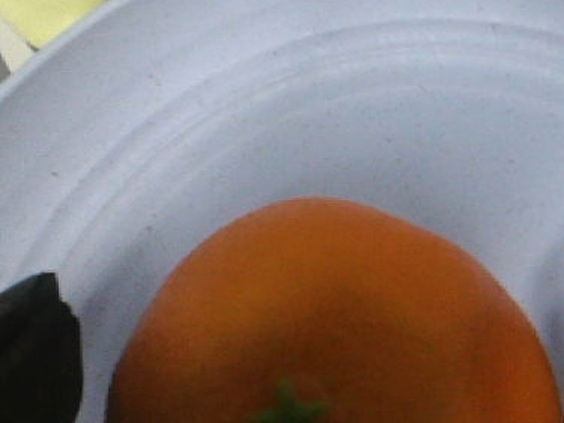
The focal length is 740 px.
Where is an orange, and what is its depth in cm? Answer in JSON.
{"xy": [334, 398], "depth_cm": 9.7}
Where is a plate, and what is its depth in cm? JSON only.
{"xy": [548, 86], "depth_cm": 17.1}
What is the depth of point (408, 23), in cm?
17.3
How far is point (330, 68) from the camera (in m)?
0.175
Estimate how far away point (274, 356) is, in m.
0.100
